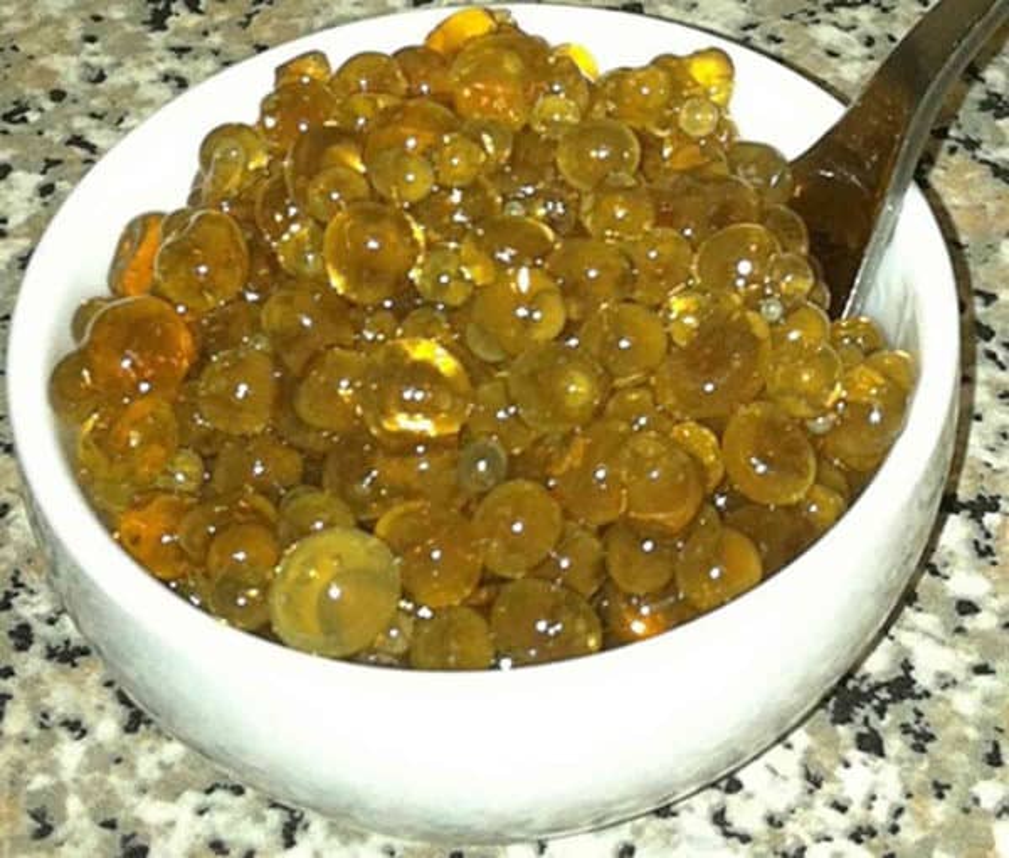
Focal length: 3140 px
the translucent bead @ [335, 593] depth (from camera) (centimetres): 33.3
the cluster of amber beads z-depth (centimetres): 35.8
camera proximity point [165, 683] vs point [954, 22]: point [165, 683]
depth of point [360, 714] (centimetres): 32.4
